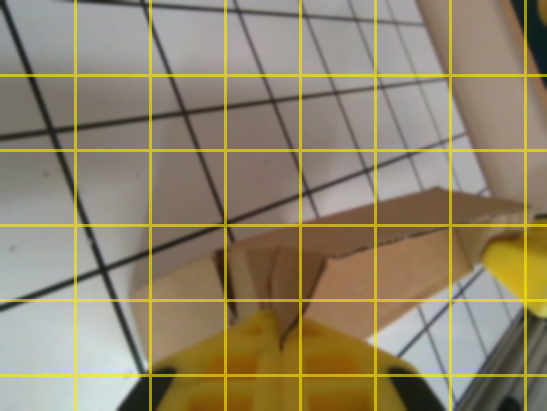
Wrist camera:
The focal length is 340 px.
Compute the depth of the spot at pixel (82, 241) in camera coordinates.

Roughly 8.8 inches.

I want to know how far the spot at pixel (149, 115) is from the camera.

Roughly 10.6 inches.

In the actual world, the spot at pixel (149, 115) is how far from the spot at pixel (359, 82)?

Roughly 11.1 inches.

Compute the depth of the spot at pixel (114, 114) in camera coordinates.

Roughly 10.0 inches.

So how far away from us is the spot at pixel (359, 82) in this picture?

Roughly 17.1 inches.

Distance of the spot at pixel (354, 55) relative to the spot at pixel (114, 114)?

Roughly 12.7 inches.

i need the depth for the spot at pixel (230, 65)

Roughly 12.8 inches.

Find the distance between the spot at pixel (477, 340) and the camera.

Roughly 18.0 inches.

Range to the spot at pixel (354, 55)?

Roughly 17.4 inches.

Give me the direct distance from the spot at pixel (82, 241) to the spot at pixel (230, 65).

Roughly 8.1 inches.

